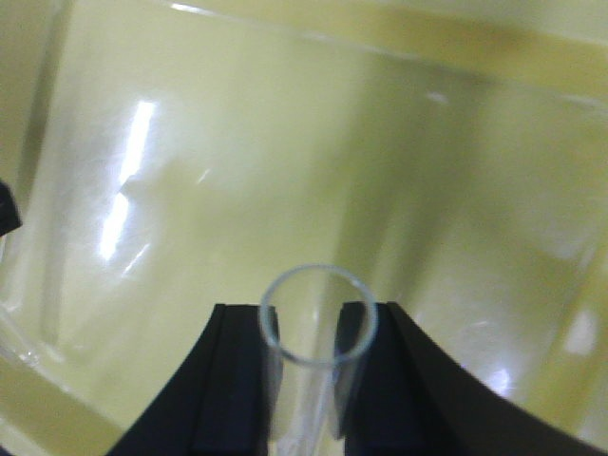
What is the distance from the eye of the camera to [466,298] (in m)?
0.185

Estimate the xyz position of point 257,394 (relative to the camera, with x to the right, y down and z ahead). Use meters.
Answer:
(-0.008, 0.032, 0.083)

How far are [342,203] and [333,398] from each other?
120 mm

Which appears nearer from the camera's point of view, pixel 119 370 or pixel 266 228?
pixel 266 228

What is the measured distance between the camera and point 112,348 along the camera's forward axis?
0.832ft

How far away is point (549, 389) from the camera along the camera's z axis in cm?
16.8

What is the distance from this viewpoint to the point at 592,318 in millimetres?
163

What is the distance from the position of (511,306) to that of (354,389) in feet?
0.377

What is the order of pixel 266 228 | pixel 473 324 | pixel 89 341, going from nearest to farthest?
1. pixel 473 324
2. pixel 266 228
3. pixel 89 341

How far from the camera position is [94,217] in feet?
0.836

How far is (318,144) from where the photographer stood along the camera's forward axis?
20.5 centimetres

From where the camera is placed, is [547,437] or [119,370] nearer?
[547,437]

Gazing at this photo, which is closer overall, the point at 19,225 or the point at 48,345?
the point at 19,225

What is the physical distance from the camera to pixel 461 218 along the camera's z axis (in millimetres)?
187

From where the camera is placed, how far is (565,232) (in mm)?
173

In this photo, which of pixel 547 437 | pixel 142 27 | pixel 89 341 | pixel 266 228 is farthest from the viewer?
pixel 89 341

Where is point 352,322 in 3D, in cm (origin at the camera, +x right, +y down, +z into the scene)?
(1.1, 2.4, 10.3)

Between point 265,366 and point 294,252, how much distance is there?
123 mm

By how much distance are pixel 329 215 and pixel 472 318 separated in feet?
0.232

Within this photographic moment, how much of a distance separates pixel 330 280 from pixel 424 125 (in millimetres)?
73

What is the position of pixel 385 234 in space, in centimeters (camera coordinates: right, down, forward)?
(3.4, 0.9, 19.5)

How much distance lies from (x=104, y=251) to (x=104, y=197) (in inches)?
1.14

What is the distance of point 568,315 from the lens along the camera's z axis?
16.9cm
